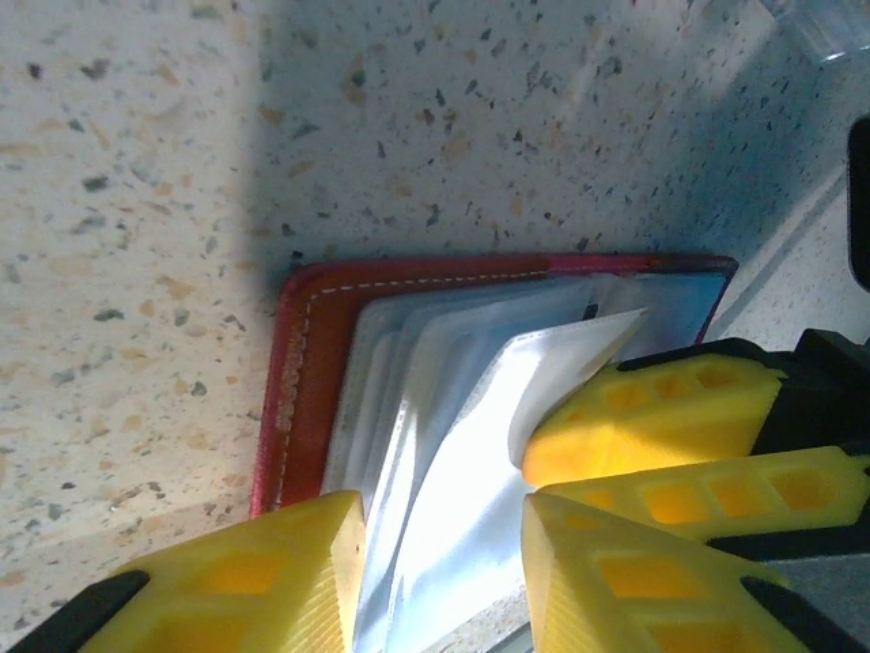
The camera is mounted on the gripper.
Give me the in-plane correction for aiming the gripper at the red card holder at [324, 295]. 1.7cm to the left / 4.2cm up
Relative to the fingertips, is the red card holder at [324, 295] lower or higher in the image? higher
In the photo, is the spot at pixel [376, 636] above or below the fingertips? below
